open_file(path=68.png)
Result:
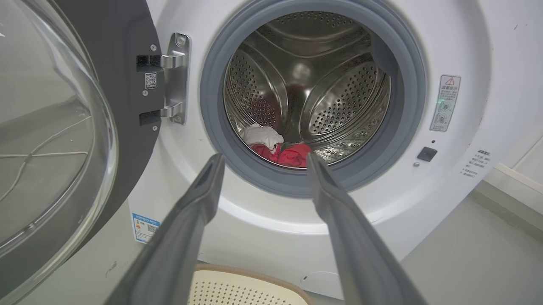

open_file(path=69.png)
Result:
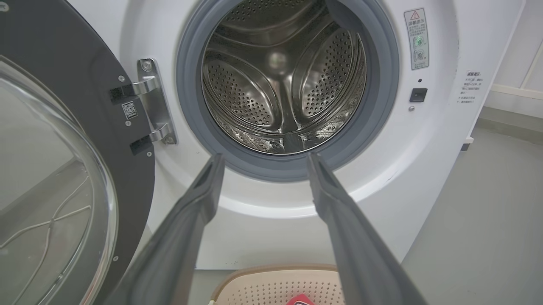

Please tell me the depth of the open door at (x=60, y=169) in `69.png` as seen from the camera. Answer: Approximately 8.1 inches
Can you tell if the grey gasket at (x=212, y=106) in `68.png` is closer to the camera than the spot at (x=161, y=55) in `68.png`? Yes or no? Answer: No
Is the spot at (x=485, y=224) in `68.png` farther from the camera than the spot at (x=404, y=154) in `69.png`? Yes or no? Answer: Yes
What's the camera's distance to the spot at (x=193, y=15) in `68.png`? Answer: Approximately 11.1 inches
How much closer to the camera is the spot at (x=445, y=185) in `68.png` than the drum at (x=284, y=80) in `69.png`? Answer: 13.8 inches
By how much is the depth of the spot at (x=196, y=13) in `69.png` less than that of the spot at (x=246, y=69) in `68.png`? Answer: 16.2 inches
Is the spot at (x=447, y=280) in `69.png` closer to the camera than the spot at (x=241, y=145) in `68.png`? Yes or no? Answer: No
